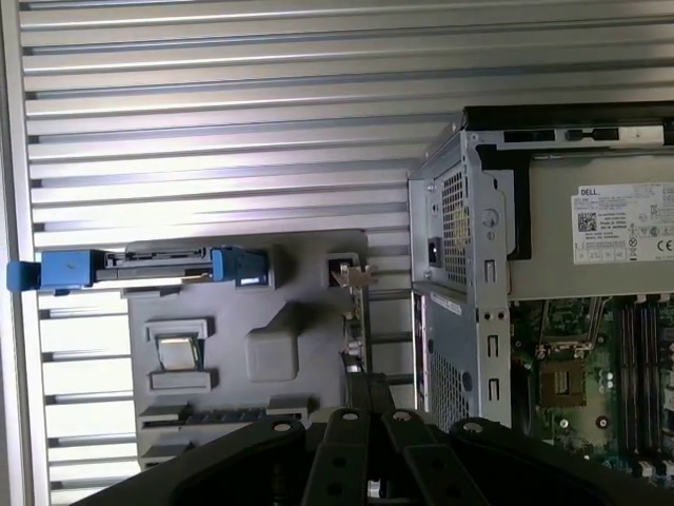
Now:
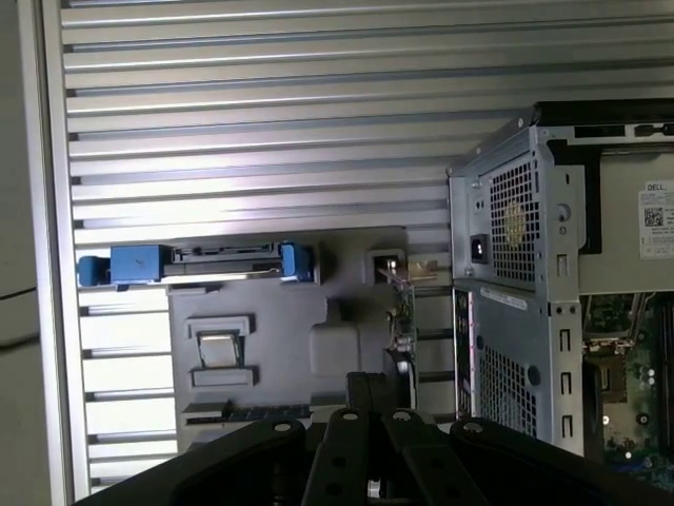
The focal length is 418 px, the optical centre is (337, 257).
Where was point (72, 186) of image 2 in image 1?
[32, 188]
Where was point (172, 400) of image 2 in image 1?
[131, 403]
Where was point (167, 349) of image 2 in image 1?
[127, 352]
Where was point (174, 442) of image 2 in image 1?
[134, 445]
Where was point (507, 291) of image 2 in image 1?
[449, 296]
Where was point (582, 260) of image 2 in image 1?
[514, 266]
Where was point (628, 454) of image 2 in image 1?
[586, 457]
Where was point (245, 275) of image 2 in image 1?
[180, 280]
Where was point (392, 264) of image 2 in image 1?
[343, 267]
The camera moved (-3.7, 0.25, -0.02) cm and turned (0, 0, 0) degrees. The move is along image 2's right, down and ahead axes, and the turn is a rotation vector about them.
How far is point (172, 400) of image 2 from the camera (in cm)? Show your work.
In image 1: (131, 403)
Lens distortion: small
With the camera's turn undone = (131, 403) rotated by (0, 0, 0) degrees = (131, 403)
Disparity in x = 131 − 172 = -41 px
Pixels from centre = 131 − 337 = -206 px
Depth = (focal length × move right − pixels from centre × move ahead) / disparity = (418 × (-3.7) − (-206) × (-0.02)) / (-41) = (-1546.6 − 4.12) / (-41) = -1550.72 / (-41) = 37.8 cm
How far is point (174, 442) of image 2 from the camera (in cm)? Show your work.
In image 1: (134, 445)
Lens distortion: small
With the camera's turn undone = (134, 445) rotated by (0, 0, 0) degrees = (134, 445)
Disparity in x = 134 − 174 = -40 px
Pixels from centre = 134 − 337 = -203 px
Depth = (focal length × move right − pixels from centre × move ahead) / disparity = (418 × (-3.7) − (-203) × (-0.02)) / (-40) = (-1546.6 − 4.06) / (-40) = -1550.66 / (-40) = 38.8 cm
